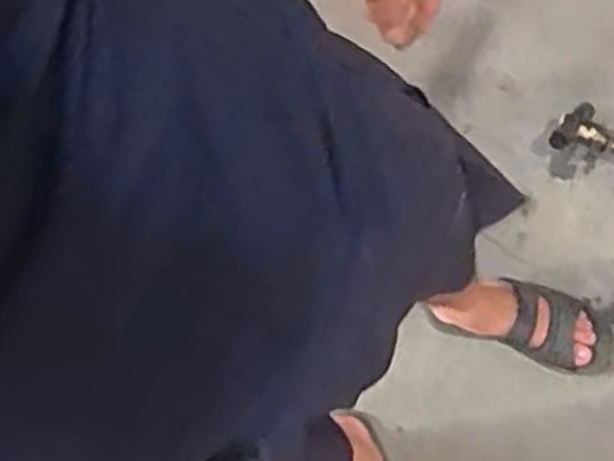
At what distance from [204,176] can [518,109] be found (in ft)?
3.65

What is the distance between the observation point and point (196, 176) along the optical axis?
364mm

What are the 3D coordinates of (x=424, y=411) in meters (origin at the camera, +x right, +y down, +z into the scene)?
(0.178, 0.268, 1.327)

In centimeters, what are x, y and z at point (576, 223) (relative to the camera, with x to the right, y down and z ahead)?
(41.5, -1.0, 132.2)

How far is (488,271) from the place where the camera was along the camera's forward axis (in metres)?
1.33

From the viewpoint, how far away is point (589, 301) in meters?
1.28

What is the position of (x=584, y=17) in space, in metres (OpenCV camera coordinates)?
(0.459, -0.357, 1.409)

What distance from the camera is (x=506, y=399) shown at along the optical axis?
4.255 ft

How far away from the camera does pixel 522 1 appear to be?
1443 millimetres

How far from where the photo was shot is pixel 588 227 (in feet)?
4.31

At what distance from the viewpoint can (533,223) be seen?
1339mm

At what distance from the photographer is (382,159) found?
53.1 cm

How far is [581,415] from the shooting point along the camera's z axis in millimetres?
1259
